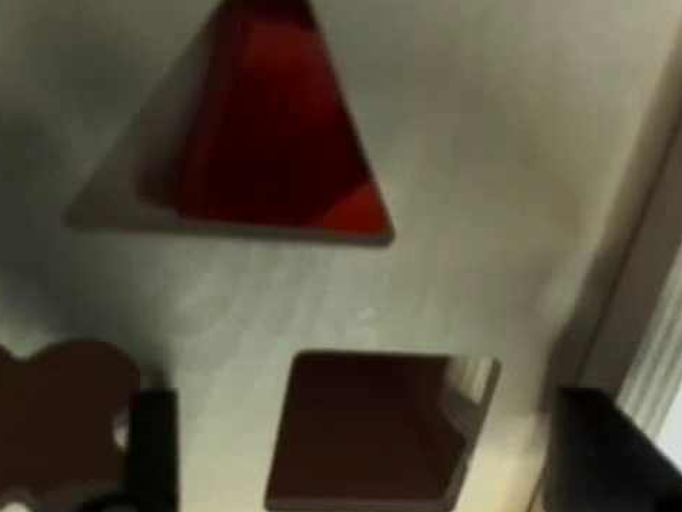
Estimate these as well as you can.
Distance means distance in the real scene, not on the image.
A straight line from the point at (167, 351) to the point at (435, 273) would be 4.2 cm long.
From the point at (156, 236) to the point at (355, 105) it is 3.3 cm.
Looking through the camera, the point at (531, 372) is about 18.0 cm away.
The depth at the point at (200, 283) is 15.3 cm.
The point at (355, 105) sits 14.5 cm from the camera.
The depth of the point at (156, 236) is 14.7 cm.
